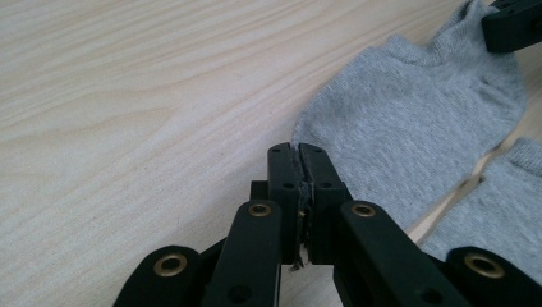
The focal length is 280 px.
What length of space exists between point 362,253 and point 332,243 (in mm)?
19

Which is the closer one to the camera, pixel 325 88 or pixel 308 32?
pixel 325 88

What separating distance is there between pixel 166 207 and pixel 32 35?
0.121 metres

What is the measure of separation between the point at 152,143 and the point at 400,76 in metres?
0.129

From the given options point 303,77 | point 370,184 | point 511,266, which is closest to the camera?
point 511,266

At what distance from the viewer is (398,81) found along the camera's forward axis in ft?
0.474

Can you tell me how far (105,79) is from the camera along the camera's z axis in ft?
0.444

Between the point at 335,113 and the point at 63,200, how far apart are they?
11.8cm

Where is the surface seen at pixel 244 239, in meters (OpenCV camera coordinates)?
(-0.006, 0.019, 0.061)

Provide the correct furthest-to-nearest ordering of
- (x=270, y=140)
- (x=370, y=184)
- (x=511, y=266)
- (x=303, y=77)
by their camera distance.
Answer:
(x=303, y=77) → (x=270, y=140) → (x=370, y=184) → (x=511, y=266)

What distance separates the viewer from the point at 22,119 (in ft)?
0.396

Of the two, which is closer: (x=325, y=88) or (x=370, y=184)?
(x=370, y=184)

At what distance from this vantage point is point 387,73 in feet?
0.474

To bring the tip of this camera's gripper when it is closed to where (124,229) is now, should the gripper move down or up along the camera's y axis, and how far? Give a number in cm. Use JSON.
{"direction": "down", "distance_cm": 2.1}

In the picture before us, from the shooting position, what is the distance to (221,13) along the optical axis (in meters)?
0.167

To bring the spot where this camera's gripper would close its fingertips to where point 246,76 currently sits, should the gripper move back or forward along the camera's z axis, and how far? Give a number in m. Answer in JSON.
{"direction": "forward", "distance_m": 0.033}

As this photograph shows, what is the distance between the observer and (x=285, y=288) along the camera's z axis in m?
0.102

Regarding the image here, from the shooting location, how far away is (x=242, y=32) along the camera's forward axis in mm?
161

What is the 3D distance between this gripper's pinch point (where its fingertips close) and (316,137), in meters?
0.018

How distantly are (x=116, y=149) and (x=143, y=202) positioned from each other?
0.028 meters

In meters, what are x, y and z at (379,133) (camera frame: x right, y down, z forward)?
(0.048, -0.009, 0.125)

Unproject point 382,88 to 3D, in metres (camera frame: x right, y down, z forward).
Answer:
(0.056, -0.033, 0.140)

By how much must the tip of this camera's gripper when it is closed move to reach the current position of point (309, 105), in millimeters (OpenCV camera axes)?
(8, -29, 13)

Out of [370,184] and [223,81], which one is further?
[223,81]

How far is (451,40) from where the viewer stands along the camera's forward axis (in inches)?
6.19

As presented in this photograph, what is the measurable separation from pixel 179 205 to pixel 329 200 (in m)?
0.064

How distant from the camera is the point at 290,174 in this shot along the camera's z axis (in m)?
0.084
